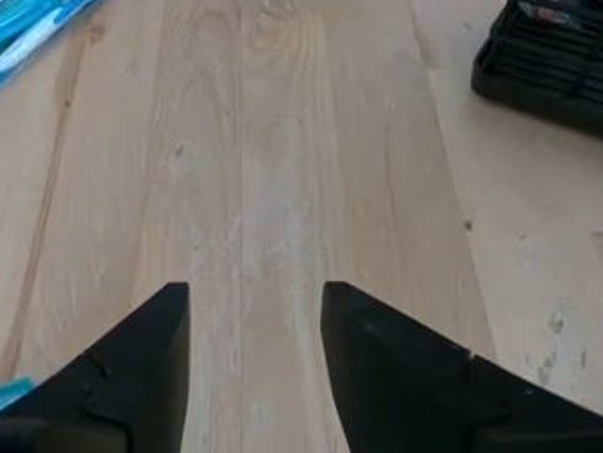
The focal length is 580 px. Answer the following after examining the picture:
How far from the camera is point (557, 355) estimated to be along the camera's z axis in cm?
22.6

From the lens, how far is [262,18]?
32.8 cm

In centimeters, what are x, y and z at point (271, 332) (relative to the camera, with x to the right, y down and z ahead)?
(-1.3, 4.2, 23.0)

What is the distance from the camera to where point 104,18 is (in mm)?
334

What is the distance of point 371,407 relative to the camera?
3.39 inches

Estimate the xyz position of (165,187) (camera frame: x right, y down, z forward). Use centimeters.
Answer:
(-6.5, -1.9, 26.8)

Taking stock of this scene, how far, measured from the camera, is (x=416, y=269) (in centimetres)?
24.4

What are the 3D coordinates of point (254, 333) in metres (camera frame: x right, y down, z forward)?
(-0.019, 0.042, 0.230)

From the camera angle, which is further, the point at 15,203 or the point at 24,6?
the point at 24,6

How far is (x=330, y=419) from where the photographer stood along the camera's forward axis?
213 mm

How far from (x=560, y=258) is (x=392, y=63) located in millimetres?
125

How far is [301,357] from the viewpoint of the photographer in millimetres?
225

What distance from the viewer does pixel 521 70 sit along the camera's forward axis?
0.920ft

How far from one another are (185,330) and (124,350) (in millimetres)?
15

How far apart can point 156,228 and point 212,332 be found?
0.057 meters

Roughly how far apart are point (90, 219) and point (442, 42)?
20.1cm

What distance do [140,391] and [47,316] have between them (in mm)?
195

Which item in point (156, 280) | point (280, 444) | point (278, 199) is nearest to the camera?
point (280, 444)

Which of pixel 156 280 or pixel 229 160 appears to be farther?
pixel 229 160

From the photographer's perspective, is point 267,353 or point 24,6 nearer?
point 267,353

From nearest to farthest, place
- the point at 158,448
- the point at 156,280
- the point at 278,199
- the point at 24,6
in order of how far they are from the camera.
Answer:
1. the point at 158,448
2. the point at 156,280
3. the point at 278,199
4. the point at 24,6

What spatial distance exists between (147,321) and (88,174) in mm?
210

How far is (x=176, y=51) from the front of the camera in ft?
1.037
